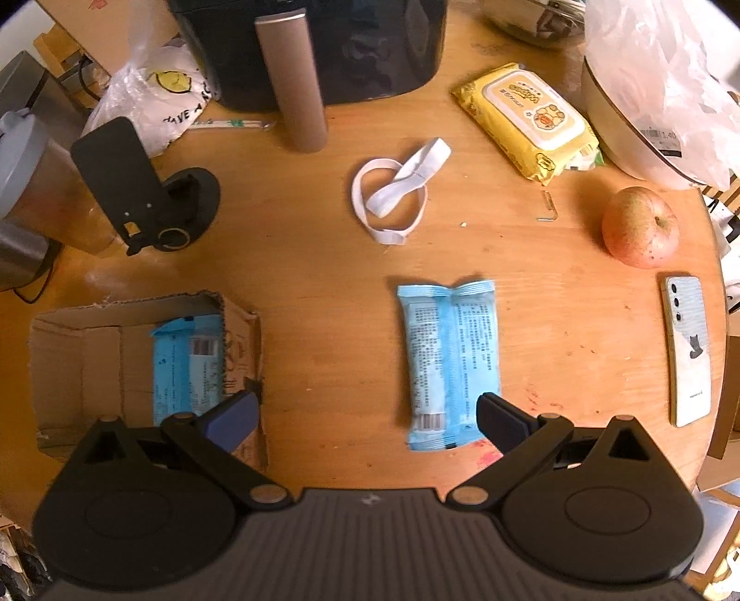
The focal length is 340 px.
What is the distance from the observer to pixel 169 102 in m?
0.265

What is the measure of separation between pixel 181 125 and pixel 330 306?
27.2 cm

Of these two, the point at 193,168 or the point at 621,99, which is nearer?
the point at 621,99

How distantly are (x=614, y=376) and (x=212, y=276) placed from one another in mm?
375

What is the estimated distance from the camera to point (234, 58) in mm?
222

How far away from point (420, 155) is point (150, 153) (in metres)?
0.292

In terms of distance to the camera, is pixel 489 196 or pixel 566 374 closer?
pixel 566 374

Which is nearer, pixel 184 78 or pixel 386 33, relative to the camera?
pixel 386 33

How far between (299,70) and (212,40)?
4.35 inches

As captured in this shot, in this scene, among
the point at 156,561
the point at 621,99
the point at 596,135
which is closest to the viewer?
the point at 156,561

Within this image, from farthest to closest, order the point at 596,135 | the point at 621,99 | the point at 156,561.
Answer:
the point at 596,135
the point at 621,99
the point at 156,561

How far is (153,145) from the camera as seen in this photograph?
29.3 cm

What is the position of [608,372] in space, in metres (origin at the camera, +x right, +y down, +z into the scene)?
(0.217, 0.055, 0.252)

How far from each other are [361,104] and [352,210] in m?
0.126

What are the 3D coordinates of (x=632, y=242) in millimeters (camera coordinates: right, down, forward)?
(218, -58, 218)

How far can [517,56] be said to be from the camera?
31.6 cm

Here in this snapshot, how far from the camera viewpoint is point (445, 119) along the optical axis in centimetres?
29.8

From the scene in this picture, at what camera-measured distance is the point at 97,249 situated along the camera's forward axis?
270mm

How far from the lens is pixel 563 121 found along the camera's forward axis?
0.238m

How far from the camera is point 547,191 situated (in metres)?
0.281

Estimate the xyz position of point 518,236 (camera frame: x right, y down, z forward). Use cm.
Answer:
(13.1, -6.5, 27.5)

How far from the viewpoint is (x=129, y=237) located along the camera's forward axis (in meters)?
0.243

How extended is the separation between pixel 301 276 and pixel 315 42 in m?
0.198
